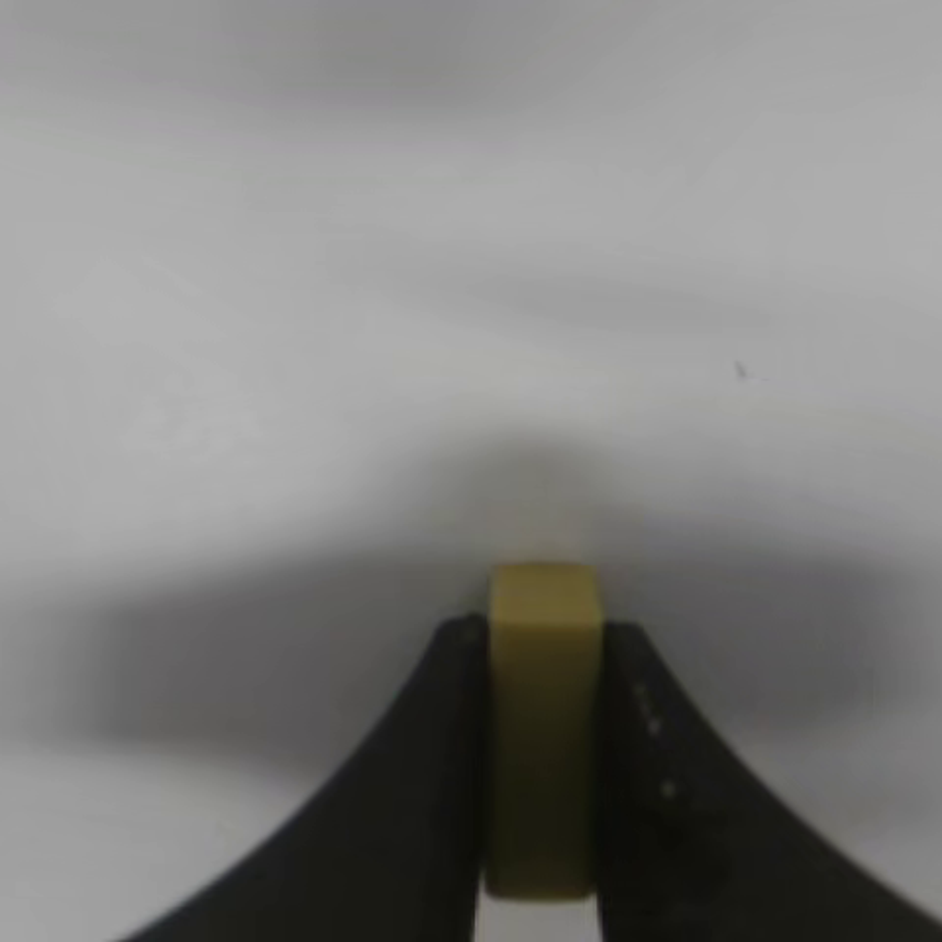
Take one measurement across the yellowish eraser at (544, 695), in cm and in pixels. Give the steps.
Physical size ≈ 3.7 cm
Endpoints: (543, 901), (546, 564)
Apparent size = √((546 - 543)² + (901 - 564)²) = 337 px
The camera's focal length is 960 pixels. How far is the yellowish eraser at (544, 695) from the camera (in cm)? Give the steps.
Depth = focal length · physical size / apparent size = 960 · 3.7 / 337 = 10.5 cm
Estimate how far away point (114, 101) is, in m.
0.111
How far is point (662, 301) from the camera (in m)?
0.118
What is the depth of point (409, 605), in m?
0.123
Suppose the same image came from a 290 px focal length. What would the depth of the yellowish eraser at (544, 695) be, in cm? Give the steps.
Depth = focal length · physical size / apparent size = 290 · 3.7 / 337 = 3.2 cm
